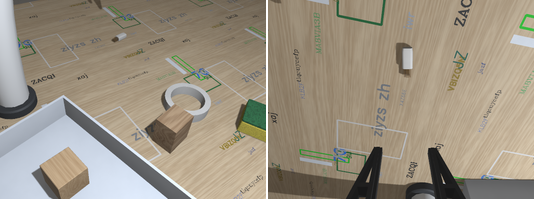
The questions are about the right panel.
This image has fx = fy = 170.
**Question:** Please report the distance between the fingertips and the plug seen at <407, 61>. In metres, please. No need to be exact. Leave out the unit.
**Answer:** 0.17

